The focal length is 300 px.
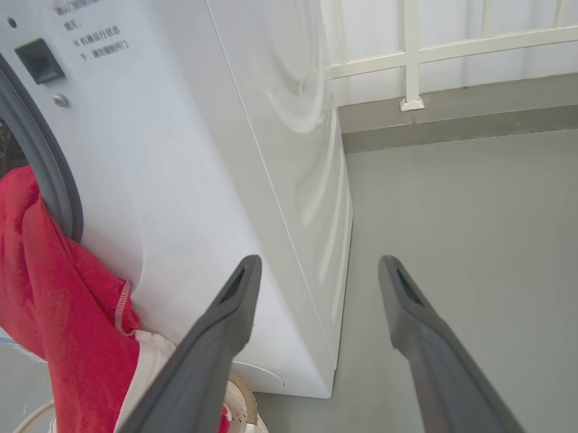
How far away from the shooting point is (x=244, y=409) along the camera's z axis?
14.21 inches

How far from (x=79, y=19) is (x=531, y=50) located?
1.231 m

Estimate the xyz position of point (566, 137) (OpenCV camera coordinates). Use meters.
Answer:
(0.779, -0.223, 0.748)

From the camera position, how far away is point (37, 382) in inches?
24.85

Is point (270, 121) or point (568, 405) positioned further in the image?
point (568, 405)

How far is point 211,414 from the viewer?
0.210 ft

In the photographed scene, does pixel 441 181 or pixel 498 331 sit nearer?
pixel 498 331

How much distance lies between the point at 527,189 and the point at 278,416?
28.21 inches

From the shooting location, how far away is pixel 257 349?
34.0 centimetres

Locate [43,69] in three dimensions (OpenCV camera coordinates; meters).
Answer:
(-0.154, -0.093, 0.189)

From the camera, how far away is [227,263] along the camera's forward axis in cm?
24.8

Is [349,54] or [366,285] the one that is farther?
[349,54]

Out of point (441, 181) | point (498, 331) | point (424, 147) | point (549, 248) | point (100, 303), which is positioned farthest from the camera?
point (424, 147)

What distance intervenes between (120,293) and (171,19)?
0.270 m

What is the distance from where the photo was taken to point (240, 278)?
9.3cm

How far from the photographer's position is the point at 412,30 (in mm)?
817

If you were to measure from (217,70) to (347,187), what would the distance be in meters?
0.518

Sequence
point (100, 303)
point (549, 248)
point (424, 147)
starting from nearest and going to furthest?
point (100, 303)
point (549, 248)
point (424, 147)

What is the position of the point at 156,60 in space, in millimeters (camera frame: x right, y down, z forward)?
(-67, -79, 151)

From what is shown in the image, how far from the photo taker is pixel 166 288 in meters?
0.294

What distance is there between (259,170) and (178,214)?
0.069 m

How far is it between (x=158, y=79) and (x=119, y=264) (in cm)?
22.9

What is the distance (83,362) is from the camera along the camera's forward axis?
0.954 ft
